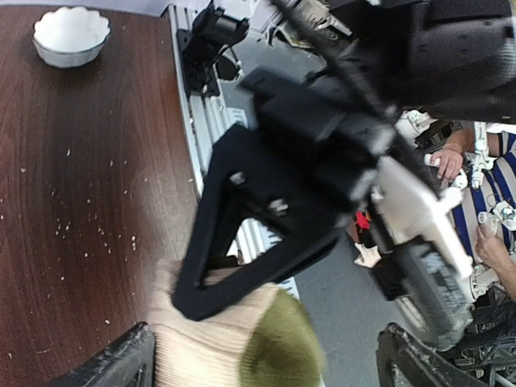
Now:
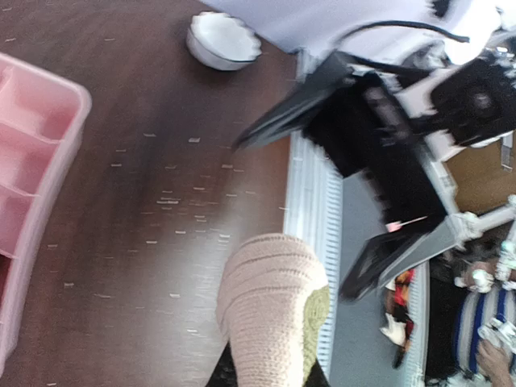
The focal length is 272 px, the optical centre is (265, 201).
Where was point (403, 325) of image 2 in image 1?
[376, 248]
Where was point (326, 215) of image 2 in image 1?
hidden
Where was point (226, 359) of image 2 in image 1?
on the gripper
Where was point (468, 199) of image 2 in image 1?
hidden
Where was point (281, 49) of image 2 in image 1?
[147, 15]
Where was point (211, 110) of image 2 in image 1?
[81, 111]
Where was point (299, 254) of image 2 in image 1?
moved
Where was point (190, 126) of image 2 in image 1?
[63, 139]
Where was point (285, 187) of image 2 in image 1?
[186, 156]
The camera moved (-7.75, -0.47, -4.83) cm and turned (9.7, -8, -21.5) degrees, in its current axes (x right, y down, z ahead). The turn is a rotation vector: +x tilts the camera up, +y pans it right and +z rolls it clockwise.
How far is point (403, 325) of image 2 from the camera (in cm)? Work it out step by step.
In image 1: (376, 248)
Lens distortion: too large to triangulate
Depth by eye ≈ 53.7 cm
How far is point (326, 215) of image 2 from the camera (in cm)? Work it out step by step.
In image 1: hidden, so can't triangulate
Depth by eye ≈ 51.3 cm
